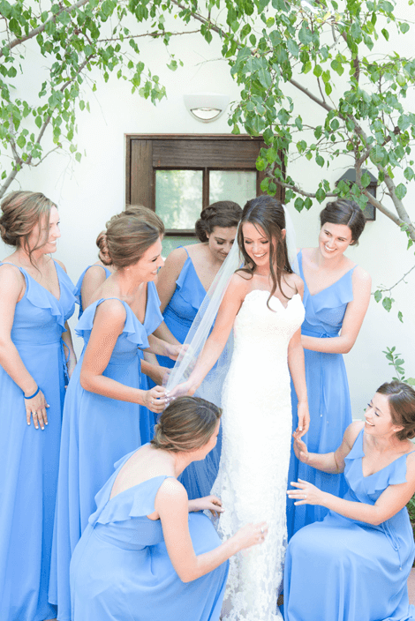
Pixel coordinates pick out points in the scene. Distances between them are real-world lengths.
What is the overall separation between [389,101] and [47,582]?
2777 mm

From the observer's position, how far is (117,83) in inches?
163

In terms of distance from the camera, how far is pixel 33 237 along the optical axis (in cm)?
287

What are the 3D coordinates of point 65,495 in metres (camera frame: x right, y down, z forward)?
(-0.58, 0.76, 2.86)

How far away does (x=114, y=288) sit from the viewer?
108 inches

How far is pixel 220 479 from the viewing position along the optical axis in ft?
9.50

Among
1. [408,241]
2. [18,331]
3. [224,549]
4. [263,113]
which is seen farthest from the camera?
[408,241]

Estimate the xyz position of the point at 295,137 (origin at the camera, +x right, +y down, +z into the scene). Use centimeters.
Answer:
(53, -104, 416)

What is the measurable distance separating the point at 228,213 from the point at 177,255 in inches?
14.9

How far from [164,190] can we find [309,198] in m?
0.92

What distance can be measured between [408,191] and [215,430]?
2.41 metres

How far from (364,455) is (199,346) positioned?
33.4 inches

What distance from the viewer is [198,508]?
2.73m

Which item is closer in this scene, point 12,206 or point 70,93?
point 12,206

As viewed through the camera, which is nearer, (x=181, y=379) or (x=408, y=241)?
(x=181, y=379)

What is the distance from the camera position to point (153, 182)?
423cm

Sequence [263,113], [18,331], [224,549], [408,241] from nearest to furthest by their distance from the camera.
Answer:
1. [224,549]
2. [18,331]
3. [263,113]
4. [408,241]

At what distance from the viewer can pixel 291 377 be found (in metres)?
3.16

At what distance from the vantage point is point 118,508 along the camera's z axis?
240cm

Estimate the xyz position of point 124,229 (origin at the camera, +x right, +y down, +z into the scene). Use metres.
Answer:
(-0.32, -0.31, 2.67)

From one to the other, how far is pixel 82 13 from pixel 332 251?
6.12ft

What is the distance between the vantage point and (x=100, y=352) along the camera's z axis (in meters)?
2.68
